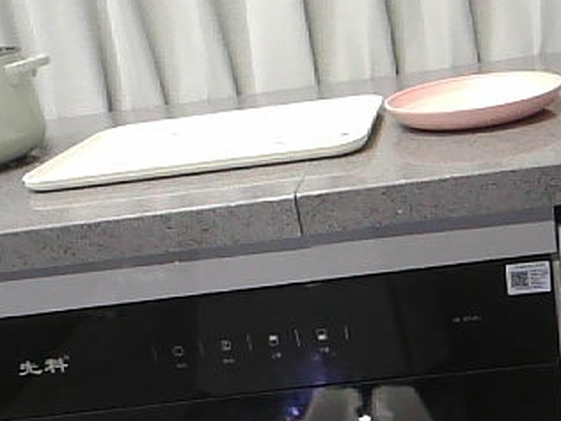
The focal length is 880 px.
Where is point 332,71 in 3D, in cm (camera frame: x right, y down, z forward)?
(8.4, -22.1, 141.0)

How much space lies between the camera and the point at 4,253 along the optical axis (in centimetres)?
84.6

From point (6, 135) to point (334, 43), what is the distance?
538 millimetres

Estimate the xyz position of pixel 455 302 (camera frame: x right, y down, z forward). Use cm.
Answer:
(16.3, 8.7, 81.1)

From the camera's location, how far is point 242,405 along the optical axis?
2.882ft

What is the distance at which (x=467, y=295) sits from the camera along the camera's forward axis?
80.7 cm

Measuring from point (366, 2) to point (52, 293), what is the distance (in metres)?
0.712

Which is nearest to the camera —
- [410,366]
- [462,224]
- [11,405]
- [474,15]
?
[462,224]

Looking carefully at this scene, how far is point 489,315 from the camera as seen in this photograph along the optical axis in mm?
810

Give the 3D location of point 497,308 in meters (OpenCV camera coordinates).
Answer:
(0.203, 0.092, 0.806)

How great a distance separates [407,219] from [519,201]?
3.92 inches

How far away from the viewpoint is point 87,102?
147.8cm

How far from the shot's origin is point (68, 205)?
2.945 feet

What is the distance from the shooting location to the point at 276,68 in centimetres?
140.5

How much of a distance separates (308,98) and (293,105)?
0.425 feet

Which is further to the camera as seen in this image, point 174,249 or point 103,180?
point 103,180

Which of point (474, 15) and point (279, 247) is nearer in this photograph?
point (279, 247)

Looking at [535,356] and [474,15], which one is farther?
[474,15]

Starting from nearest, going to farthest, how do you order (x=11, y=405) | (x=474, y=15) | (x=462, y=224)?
1. (x=462, y=224)
2. (x=11, y=405)
3. (x=474, y=15)

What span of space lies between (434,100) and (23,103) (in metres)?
0.504

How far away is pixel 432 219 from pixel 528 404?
0.216 meters

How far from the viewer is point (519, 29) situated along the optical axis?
52.70 inches

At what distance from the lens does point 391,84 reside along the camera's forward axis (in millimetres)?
1293
